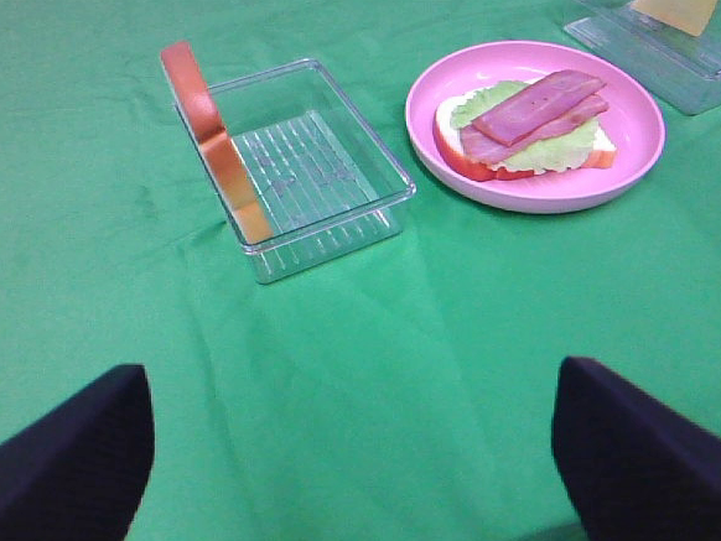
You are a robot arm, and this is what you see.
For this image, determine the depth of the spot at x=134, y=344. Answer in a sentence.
From the viewpoint of this photo, the spot at x=134, y=344 is 41.6 cm away.
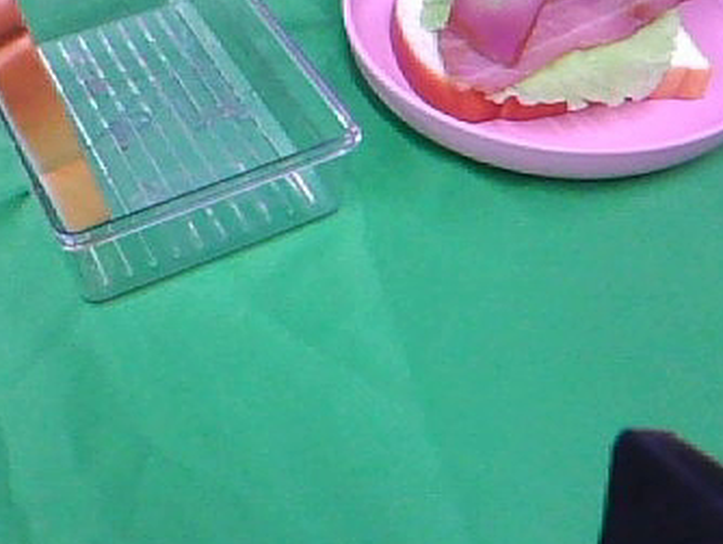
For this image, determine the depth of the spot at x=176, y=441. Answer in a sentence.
From the viewpoint of this photo, the spot at x=176, y=441 is 40.0 cm away.
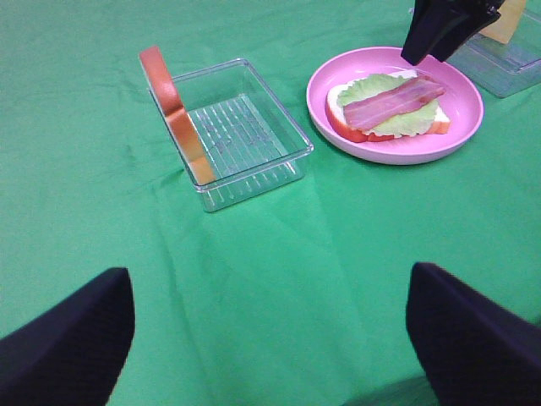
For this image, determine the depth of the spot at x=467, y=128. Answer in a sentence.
From the viewpoint of this photo, the spot at x=467, y=128 is 49.3 cm away.
